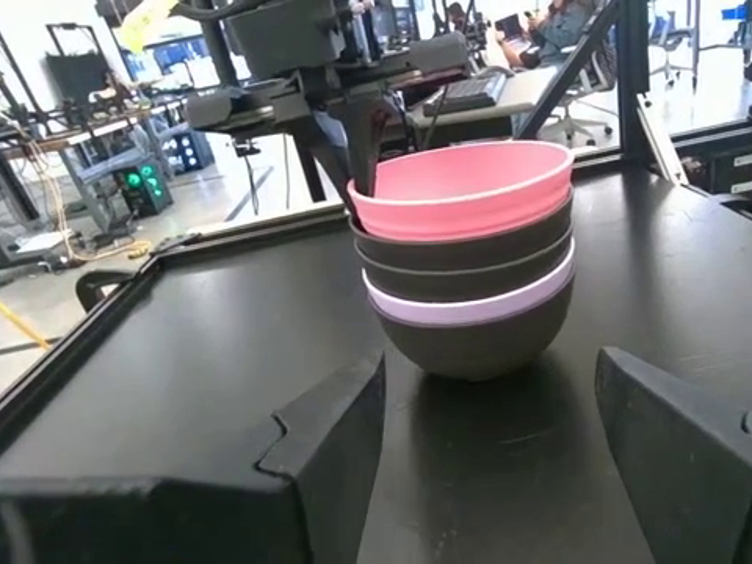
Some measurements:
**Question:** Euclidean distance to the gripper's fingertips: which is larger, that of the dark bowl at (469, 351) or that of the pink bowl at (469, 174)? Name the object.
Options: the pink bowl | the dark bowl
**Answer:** the pink bowl

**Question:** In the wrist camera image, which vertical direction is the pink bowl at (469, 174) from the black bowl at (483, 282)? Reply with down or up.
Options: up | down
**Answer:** up

